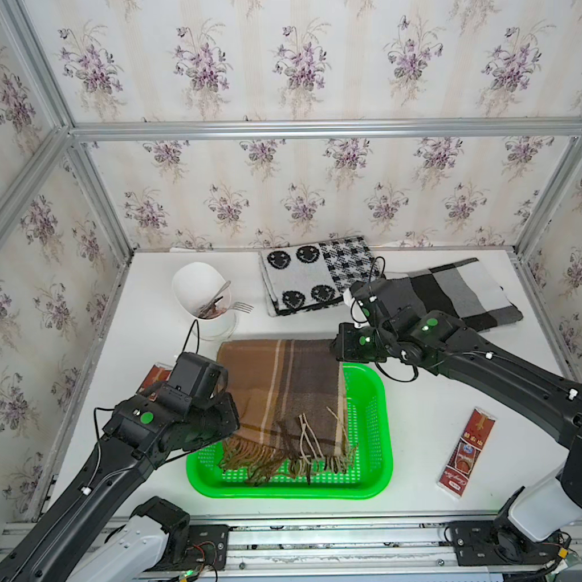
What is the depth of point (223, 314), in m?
0.957
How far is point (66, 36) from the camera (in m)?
0.827
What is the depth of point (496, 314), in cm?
105.9
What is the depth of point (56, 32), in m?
0.823
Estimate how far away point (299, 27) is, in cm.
83.8
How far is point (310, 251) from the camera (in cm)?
116.4
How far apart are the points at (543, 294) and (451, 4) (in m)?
0.785
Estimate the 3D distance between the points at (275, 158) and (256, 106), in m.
0.141
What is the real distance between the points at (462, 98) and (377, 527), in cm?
92.4
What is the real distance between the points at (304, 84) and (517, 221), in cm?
72.8
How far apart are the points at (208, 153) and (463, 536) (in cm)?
98.9
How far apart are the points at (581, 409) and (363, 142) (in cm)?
77.8
